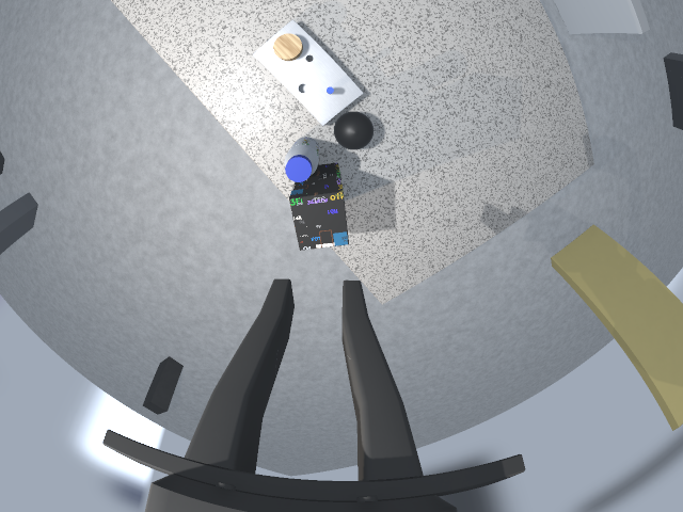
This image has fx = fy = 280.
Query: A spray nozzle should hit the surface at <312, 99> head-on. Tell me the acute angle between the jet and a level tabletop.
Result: about 90°
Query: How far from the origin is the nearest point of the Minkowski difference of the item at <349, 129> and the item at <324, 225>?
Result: about 30mm
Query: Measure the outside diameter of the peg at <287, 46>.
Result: about 38mm
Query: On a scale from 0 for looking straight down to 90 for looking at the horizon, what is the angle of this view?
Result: about 33°
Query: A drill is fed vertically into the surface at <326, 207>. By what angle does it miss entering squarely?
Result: about 0°
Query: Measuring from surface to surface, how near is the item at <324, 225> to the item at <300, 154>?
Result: about 5mm
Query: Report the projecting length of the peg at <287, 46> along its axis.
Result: about 19mm
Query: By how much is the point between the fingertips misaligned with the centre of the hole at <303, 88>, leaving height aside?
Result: about 101mm
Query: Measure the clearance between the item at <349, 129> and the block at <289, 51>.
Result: about 5mm
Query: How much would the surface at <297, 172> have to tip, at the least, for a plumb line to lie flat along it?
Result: about 90°
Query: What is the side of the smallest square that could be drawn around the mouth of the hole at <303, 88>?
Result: about 13mm
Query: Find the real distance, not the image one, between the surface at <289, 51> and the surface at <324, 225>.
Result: about 237mm
